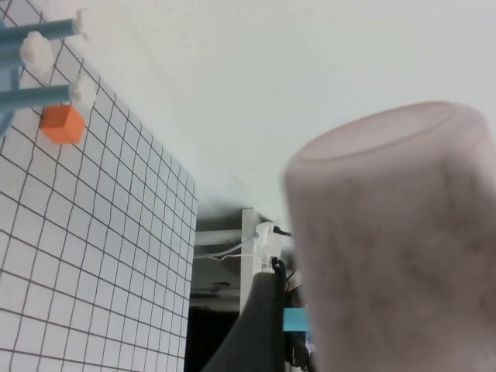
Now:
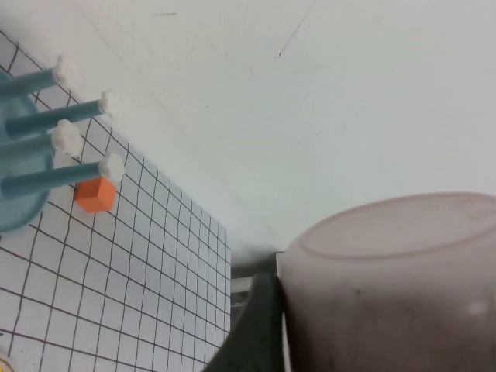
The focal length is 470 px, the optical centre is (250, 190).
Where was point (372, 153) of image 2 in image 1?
[349, 112]
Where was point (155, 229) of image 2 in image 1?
[123, 170]
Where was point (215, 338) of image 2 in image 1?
[176, 285]
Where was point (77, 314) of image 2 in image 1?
[36, 246]
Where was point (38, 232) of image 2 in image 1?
[0, 156]
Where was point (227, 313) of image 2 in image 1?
[189, 263]
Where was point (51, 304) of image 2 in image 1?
[10, 232]
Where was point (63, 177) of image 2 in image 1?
[29, 97]
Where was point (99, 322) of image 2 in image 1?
[59, 256]
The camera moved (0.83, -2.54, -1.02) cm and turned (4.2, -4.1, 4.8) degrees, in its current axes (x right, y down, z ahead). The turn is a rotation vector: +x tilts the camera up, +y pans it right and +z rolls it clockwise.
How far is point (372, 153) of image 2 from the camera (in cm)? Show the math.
Match in image 1: (349, 112)
Lens distortion: small
With the camera's turn undone = (349, 112) rotated by (-4.2, 4.1, -4.8) degrees = (378, 137)
Shift in y = 137 - 153 = -16 px
Pixels from centre = 137 - 190 = -53 px
Depth = (focal length * move down - pixels from centre * move ahead) / shift = (470 * (-2.54) - (-53) * (-1.02)) / (-16) = (-1193.8 - 54.06) / (-16) = -1247.86 / (-16) = 78.0 cm
